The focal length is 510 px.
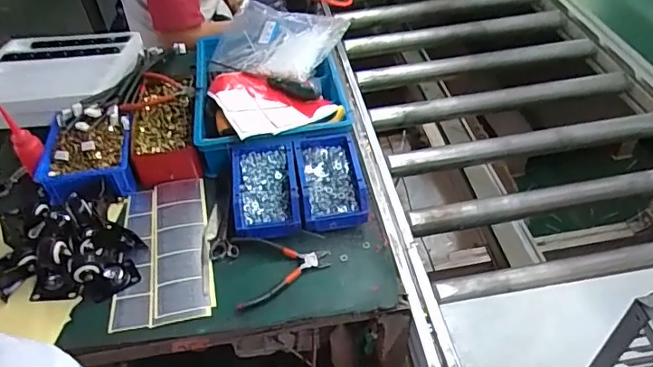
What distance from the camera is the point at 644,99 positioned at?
1127 millimetres

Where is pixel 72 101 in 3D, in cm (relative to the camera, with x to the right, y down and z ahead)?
(-45.0, -14.5, 90.6)

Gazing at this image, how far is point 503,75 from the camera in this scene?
1232 millimetres

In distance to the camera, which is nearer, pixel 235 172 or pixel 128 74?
pixel 235 172

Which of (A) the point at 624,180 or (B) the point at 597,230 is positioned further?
(B) the point at 597,230

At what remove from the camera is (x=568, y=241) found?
1150mm

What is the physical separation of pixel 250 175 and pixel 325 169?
0.124m

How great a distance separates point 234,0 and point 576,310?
1309 mm

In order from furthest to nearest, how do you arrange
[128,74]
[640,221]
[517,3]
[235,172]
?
[517,3] → [640,221] → [128,74] → [235,172]

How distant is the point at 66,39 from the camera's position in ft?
3.846

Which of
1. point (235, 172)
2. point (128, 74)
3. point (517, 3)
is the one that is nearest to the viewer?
point (235, 172)

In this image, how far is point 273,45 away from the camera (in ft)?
3.451

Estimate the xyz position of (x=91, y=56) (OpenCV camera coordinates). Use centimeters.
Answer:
(-51.0, -27.6, 111.1)

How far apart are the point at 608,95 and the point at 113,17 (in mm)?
1887

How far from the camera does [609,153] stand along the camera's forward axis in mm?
1902

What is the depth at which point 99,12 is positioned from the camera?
217.9cm

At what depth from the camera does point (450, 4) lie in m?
1.404

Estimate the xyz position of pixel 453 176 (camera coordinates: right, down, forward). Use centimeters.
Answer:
(35.2, -1.9, 141.7)

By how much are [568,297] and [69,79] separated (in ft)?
3.334

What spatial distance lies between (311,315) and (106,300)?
0.298m

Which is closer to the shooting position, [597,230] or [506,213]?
[506,213]

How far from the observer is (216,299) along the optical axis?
73.7cm

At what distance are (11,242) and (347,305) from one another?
1.806 ft
